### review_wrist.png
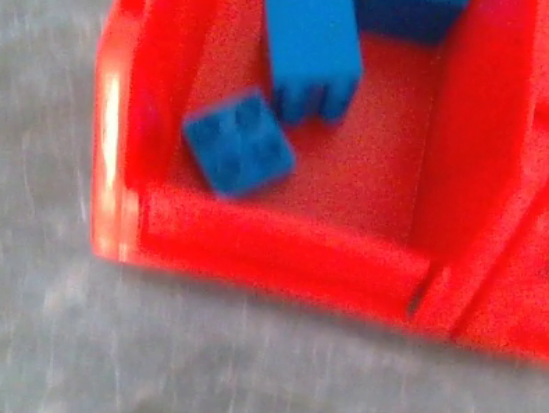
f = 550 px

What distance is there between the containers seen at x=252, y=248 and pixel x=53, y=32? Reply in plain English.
roughly 12.8 centimetres
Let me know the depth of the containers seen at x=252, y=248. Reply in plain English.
The depth is 17.0 centimetres.
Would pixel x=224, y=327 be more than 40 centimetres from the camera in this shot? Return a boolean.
False
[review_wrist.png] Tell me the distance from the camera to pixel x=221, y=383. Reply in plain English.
19.2 centimetres.
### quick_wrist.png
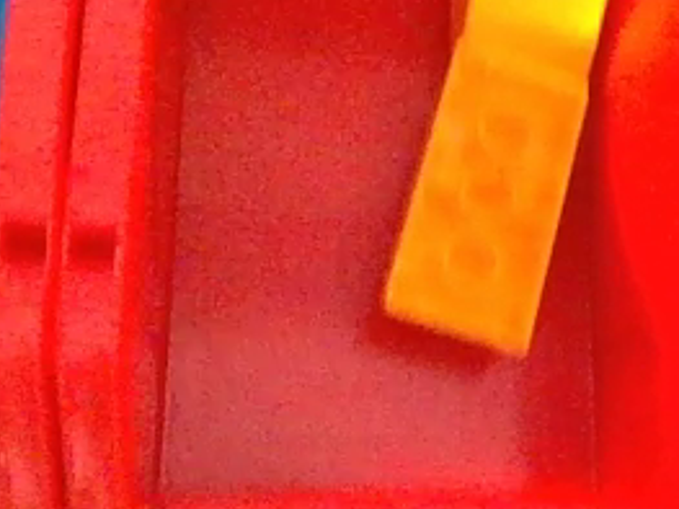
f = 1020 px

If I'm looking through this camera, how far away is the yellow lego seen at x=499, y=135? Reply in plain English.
Its depth is about 22.5 centimetres.
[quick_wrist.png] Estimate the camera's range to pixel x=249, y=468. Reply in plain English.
The depth is 22.0 centimetres.
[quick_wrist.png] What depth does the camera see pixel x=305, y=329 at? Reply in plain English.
Approximately 23.0 centimetres.
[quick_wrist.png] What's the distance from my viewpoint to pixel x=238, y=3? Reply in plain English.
Roughly 25.1 centimetres from the viewpoint.
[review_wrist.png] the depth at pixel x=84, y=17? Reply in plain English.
Pixel x=84, y=17 sits about 22.8 centimetres away.
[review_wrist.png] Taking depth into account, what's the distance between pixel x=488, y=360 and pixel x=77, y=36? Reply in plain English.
20.7 centimetres or so.
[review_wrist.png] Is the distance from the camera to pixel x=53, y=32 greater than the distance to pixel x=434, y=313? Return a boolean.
True
